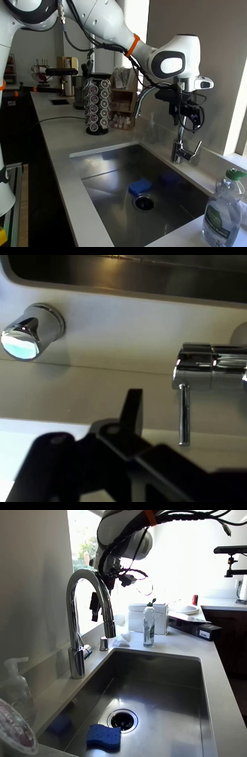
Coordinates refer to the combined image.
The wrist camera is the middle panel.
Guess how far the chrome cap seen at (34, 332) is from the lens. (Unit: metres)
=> 0.321
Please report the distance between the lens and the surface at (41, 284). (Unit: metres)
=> 0.356
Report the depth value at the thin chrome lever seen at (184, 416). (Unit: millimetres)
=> 280
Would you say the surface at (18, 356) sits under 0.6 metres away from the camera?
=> yes
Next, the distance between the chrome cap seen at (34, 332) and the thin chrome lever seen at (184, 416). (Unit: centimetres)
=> 16.9
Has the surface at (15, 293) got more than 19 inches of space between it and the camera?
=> no
